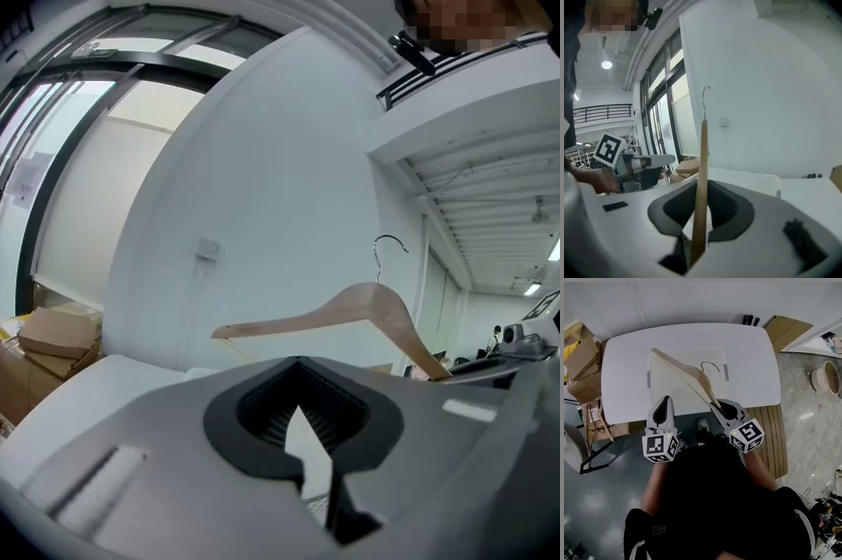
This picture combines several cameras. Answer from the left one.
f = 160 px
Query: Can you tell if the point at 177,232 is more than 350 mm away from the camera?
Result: yes
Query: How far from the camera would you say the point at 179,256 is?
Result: approx. 65.1 cm
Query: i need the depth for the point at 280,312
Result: approx. 83.0 cm
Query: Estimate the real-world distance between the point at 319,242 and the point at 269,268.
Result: approx. 33.8 cm
